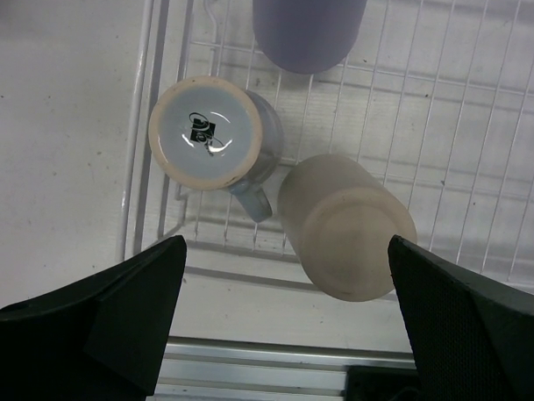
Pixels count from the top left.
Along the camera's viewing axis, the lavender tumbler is 19.1 cm out.
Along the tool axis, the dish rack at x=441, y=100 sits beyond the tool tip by 20.5 cm.
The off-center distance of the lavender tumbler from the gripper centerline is 1.2 cm right.
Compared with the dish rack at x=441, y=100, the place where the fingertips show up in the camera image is lower.
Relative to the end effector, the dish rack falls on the right.
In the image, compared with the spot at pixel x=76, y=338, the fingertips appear higher.
